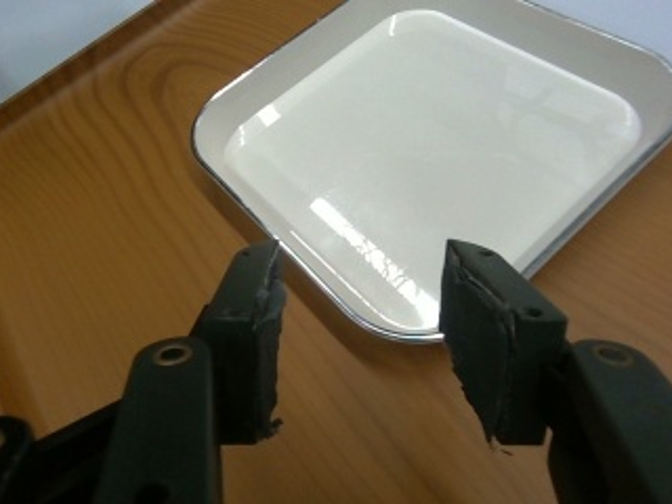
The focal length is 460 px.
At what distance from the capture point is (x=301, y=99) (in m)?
0.22

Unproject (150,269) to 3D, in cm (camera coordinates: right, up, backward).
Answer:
(-7.9, -0.8, -19.2)

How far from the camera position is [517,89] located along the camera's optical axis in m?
0.20

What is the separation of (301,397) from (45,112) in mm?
228

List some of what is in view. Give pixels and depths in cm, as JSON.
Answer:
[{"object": "dish", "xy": [437, 127], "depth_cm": 19.6}]

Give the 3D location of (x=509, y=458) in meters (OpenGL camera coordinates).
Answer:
(0.051, -0.061, -0.134)

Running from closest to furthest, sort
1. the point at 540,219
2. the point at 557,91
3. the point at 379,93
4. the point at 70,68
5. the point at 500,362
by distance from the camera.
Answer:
the point at 500,362, the point at 540,219, the point at 557,91, the point at 379,93, the point at 70,68

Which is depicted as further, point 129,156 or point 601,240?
point 129,156

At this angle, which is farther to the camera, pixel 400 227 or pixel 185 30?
pixel 185 30

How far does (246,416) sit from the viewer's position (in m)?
0.07

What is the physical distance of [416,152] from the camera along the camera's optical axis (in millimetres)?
192

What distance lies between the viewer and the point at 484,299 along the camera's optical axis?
0.271 ft

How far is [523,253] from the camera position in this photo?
0.16 metres

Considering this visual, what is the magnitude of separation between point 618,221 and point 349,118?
11.5 centimetres

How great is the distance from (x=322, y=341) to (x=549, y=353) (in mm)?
99

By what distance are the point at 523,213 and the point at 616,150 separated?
4.4 centimetres

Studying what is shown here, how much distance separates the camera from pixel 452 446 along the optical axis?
0.14m

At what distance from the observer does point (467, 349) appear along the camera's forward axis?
0.297 ft
